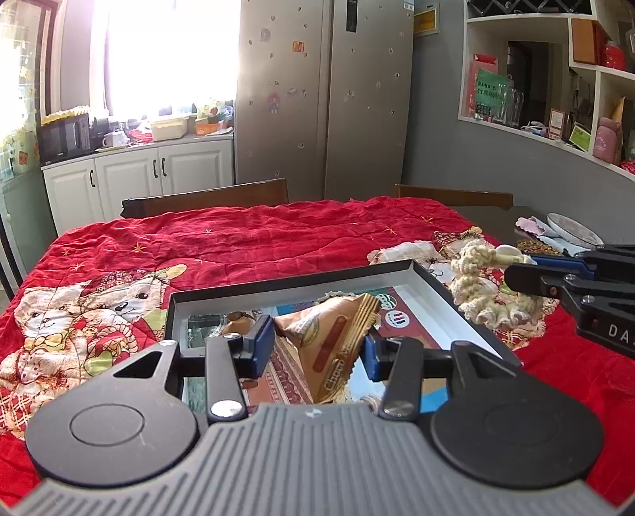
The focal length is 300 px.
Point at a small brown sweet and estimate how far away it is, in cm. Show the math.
Pixel: (327, 334)
Edge pixels: (323, 302), (348, 377)
Size in the image = sqrt((348 - 323)^2 + (377 - 302)^2) = 79 px
Real size ≈ 3.8 cm
Distance from the camera = focal length * real size / size in the image = 300 * 3.8 / 79 = 14.4 cm
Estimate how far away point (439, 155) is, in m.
1.355
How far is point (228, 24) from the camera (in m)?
1.562
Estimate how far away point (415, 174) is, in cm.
156.3
